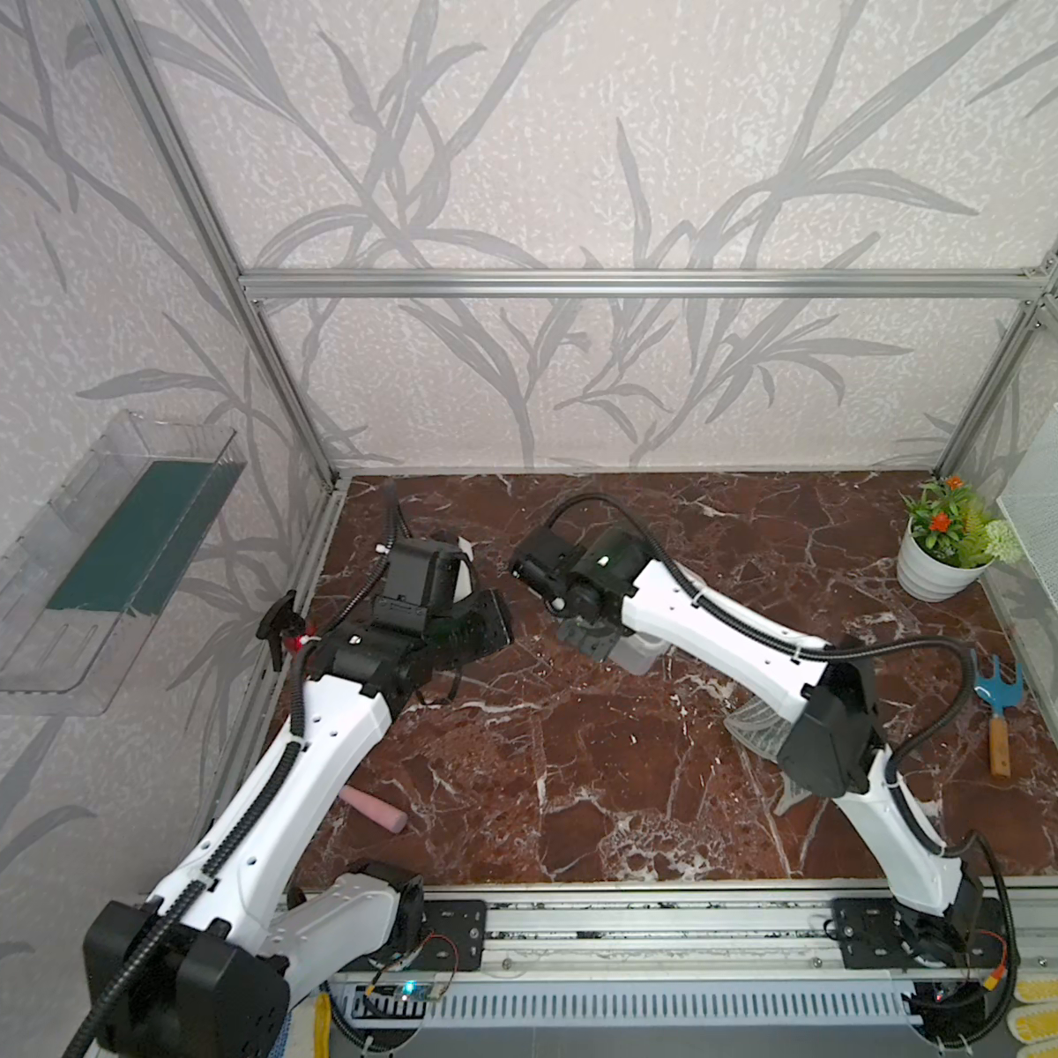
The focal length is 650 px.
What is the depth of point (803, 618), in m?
1.03
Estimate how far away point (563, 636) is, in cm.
76.4
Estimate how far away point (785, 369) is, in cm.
110.6
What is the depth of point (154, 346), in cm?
81.7
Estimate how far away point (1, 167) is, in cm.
60.8
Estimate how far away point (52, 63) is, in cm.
66.4
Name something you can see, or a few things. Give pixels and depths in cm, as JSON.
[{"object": "green sheet in shelf", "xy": [146, 555], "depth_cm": 63.8}]
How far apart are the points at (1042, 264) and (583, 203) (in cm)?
67.6
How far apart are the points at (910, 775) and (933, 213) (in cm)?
77.6
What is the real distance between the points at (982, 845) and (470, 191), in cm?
103.6
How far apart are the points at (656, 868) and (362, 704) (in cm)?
47.9
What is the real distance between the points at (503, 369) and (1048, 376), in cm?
85.7
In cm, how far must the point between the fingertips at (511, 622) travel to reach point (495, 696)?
20.7
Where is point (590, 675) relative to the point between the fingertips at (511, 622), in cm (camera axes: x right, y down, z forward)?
9.1, 10.5, 17.4
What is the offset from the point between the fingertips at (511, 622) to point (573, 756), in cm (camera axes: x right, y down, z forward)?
7.0, 19.8, 9.5
